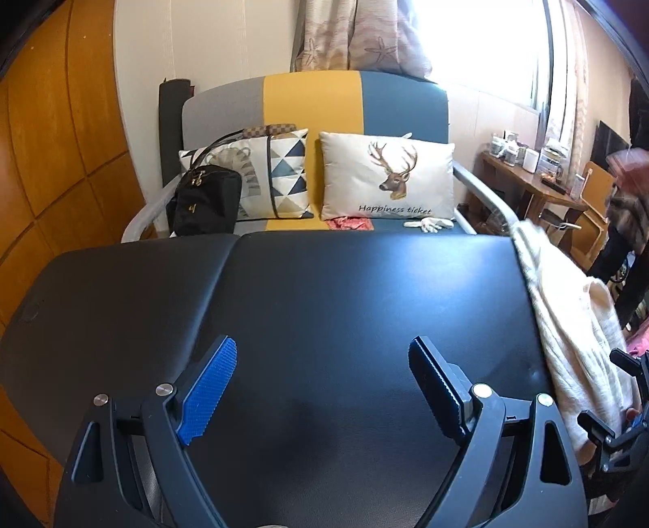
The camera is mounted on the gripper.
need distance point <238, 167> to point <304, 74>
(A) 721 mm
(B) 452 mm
B
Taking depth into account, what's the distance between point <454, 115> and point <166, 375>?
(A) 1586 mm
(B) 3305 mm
A
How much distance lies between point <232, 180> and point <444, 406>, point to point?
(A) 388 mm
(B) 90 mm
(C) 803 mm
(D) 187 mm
C
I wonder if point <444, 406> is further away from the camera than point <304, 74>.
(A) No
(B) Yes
A
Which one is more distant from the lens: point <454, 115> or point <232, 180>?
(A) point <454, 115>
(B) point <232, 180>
A
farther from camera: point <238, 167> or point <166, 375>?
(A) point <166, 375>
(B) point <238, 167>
B
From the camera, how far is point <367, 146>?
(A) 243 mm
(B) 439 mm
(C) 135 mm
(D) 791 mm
D
